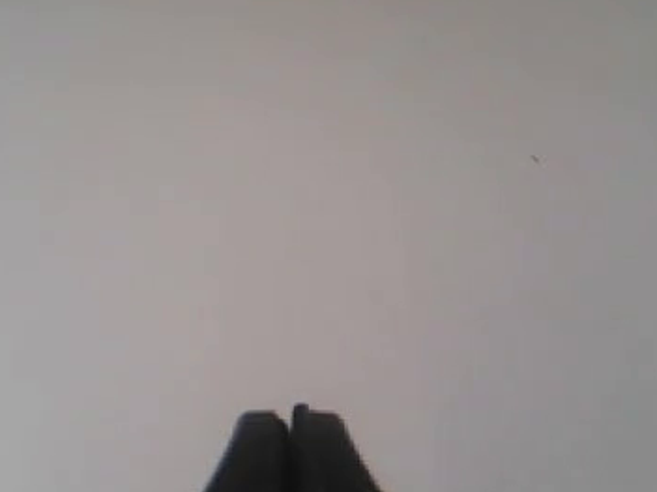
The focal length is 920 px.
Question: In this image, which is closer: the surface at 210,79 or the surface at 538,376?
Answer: The surface at 538,376

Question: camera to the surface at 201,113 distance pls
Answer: Roughly 42.9 cm

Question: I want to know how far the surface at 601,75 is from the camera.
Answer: Roughly 47.1 cm

